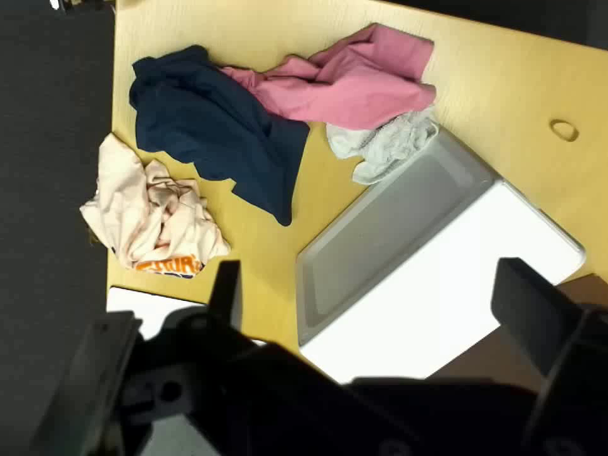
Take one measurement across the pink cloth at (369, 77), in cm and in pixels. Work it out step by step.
Physical span ~ 25.4 cm
Opposite edges: (265, 107), (427, 61)
Span in pixels = sqrt((427 - 265)**2 + (107 - 61)**2) = 168 px
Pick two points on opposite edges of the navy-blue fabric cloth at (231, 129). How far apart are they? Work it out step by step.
Physical span ~ 28.4 cm
Opposite edges: (136, 78), (299, 166)
Span in pixels = sqrt((299 - 136)**2 + (166 - 78)**2) = 185 px
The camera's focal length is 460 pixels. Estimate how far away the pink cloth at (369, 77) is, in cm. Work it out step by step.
Distance from the camera = focal length * physical span / span in pixels = 460 * 25.4 / 168 = 69.5 cm
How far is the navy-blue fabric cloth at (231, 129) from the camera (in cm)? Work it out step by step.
Distance from the camera = focal length * physical span / span in pixels = 460 * 28.4 / 185 = 70.6 cm
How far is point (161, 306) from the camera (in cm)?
97.0
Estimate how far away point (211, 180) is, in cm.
79.0
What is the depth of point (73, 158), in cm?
163.9
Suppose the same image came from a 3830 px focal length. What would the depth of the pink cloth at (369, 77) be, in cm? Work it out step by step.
Distance from the camera = focal length * physical span / span in pixels = 3830 * 25.4 / 168 = 579.1 cm
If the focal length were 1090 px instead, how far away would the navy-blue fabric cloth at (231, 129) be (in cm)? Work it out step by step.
Distance from the camera = focal length * physical span / span in pixels = 1090 * 28.4 / 185 = 167.3 cm
